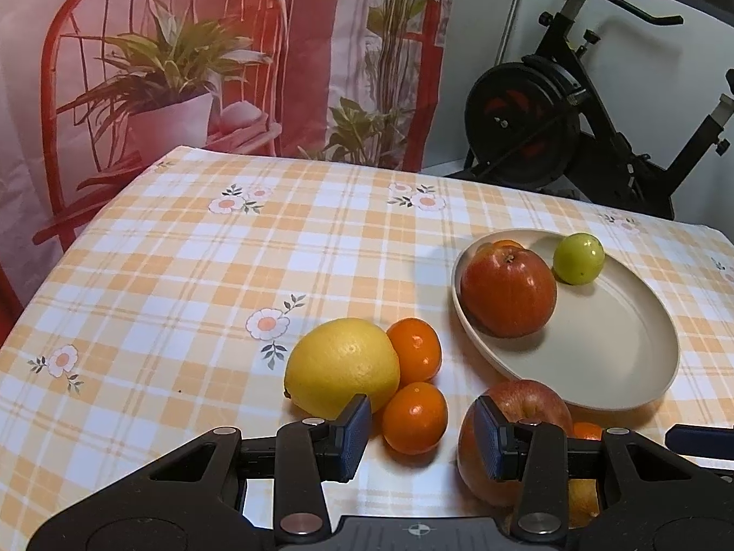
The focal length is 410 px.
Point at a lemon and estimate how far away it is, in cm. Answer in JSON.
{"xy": [345, 358], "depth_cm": 20.2}
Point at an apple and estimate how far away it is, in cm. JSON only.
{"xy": [508, 287], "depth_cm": 26.4}
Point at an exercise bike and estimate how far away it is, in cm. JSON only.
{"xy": [523, 109], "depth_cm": 125.3}
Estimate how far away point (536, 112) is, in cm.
121.9
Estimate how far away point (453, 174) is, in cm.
149.0
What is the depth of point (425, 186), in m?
0.456
